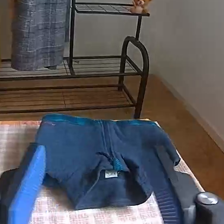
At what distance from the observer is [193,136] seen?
51.19 inches

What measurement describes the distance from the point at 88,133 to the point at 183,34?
1148mm

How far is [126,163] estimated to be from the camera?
1.744ft

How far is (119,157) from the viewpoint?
1.778ft

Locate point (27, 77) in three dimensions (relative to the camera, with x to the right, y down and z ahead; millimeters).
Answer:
(-395, -158, 1123)

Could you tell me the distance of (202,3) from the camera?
125.3 cm

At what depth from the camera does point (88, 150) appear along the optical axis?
552 millimetres

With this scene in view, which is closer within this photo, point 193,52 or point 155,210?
point 155,210

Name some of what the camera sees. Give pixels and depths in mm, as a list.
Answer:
- teddy bear (140, 1): 1107 mm
- black clothes rack (18, 78): 1108 mm
- folded navy fleece garment (103, 150): 561 mm

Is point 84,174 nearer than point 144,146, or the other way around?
point 84,174

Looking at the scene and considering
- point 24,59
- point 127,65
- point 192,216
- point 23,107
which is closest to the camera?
point 192,216

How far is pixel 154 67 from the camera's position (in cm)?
185.3

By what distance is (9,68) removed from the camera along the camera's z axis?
1.192 meters

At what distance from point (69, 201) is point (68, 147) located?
0.394ft

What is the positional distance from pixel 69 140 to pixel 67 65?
806 mm

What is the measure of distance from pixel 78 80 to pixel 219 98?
88.1 centimetres

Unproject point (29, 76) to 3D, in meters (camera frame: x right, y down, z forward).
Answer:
(-0.387, -0.162, 1.124)

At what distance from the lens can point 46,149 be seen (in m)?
0.512
